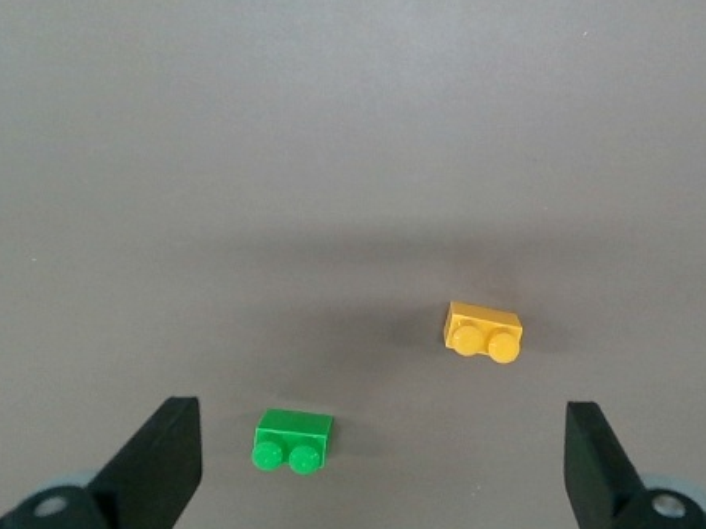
The real width of the yellow block is roughly 4.2 centimetres.
The width across the green two-stud brick works out to 6.2 centimetres.
In real life, the yellow block is about 6.3 centimetres long.
Along the camera's viewing axis, the yellow block is 52.4 centimetres out.
In the real scene, the yellow block at (475, 328) and the green two-stud brick at (289, 437) are separated by 18.7 centimetres, point to point.
In camera coordinates, the green two-stud brick has a depth of 53.4 centimetres.
